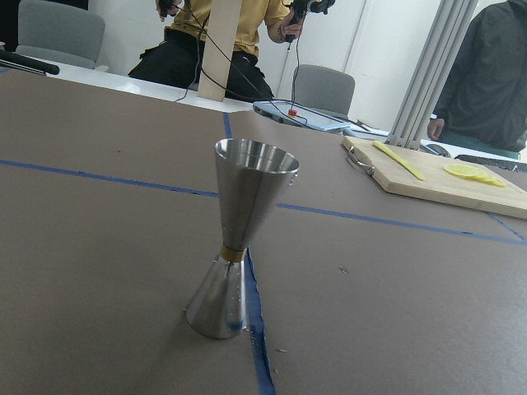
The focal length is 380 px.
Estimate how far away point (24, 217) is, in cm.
30.6
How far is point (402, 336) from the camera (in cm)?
28.4
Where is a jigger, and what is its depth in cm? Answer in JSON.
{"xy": [255, 172], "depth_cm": 18.7}
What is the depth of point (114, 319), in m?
0.235
